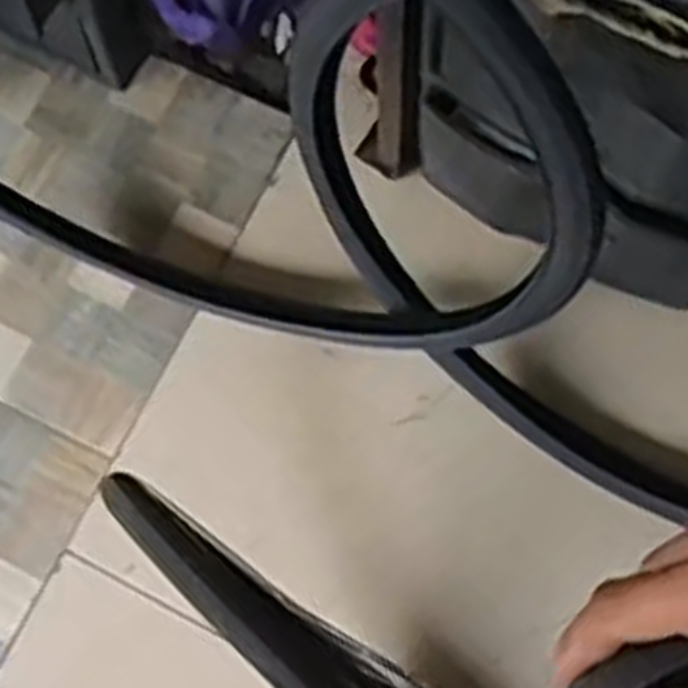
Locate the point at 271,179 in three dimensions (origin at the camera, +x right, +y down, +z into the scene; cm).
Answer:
(-7.5, -16.9, 123.5)

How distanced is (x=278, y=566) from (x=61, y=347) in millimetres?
308

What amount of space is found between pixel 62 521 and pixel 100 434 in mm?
90

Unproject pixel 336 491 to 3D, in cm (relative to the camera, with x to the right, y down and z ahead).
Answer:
(-0.8, 14.0, 114.2)

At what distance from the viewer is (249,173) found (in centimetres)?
124.0

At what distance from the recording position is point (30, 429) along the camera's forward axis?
3.850 ft

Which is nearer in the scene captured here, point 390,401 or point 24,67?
point 390,401

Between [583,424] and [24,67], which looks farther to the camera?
[24,67]

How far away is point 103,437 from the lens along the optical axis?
3.827 feet

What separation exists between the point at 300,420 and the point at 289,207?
0.226 metres

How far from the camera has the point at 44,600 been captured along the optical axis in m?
1.120

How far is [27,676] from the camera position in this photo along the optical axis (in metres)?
1.090

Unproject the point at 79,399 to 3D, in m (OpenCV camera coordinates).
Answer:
(-0.260, 0.055, 1.178)

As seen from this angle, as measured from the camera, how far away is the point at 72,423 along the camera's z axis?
117.2 cm

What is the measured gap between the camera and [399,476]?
114.2cm

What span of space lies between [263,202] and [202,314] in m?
0.140

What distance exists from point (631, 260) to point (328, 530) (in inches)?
14.66

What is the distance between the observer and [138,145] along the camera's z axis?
4.089 feet

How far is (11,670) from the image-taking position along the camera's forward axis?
3.599 ft

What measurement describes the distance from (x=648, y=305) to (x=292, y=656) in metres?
0.752
